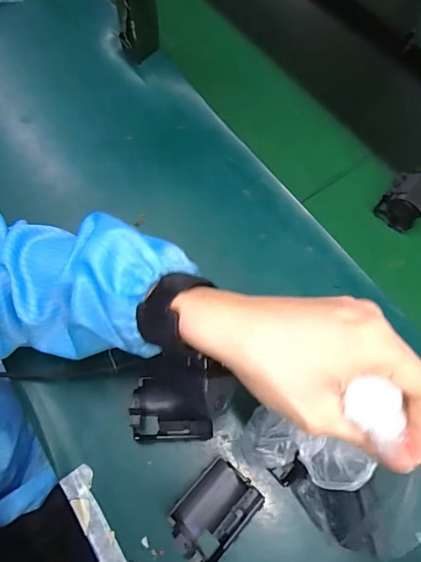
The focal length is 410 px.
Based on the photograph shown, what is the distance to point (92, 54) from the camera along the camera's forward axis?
0.604 m

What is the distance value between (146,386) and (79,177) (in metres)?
0.307

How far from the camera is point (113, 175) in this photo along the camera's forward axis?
512 mm

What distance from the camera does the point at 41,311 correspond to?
1.017 feet

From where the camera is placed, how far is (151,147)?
50.2 centimetres

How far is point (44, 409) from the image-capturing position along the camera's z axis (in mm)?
392

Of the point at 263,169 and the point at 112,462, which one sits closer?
the point at 112,462

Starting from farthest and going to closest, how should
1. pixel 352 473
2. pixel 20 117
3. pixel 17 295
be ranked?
pixel 20 117 → pixel 17 295 → pixel 352 473

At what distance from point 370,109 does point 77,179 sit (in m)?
0.456

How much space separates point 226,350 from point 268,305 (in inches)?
1.61

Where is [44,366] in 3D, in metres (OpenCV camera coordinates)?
(-0.160, 0.080, 0.394)

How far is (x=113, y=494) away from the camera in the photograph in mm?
365

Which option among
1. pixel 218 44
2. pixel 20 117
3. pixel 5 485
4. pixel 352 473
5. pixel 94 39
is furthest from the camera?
pixel 218 44

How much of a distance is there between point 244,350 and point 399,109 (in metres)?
0.532

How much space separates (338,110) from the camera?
663mm

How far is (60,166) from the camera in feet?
1.773

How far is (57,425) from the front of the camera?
0.389 m

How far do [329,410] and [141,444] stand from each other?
218 mm

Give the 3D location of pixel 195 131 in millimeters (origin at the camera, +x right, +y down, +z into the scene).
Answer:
(-19, -190, 506)

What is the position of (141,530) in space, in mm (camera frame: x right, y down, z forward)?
(-58, 209, 354)

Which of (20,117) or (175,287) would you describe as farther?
(20,117)

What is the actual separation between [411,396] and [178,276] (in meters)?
0.156
